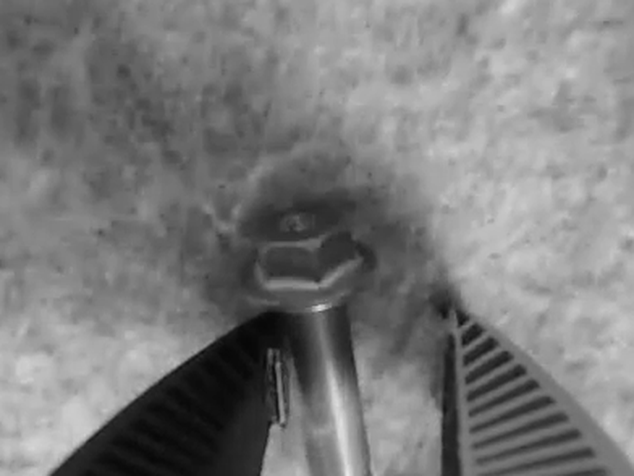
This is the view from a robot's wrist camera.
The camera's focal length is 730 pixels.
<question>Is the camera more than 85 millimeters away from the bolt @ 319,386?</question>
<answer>yes</answer>
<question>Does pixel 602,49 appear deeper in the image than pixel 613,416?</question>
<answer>no</answer>
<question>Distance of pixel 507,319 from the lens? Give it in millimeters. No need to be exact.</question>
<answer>It's roughly 115 millimeters from the lens.</answer>
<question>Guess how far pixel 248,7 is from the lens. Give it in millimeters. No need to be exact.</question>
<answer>Somewhere near 97 millimeters.</answer>
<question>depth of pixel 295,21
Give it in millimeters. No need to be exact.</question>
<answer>It's about 98 millimeters away.</answer>
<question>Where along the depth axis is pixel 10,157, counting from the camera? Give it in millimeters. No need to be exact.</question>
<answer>About 104 millimeters from the camera.</answer>
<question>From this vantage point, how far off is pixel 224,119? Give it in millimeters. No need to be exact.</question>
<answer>104 millimeters or so.</answer>
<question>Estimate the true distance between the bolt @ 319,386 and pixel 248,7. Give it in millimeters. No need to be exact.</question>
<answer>57 millimeters</answer>
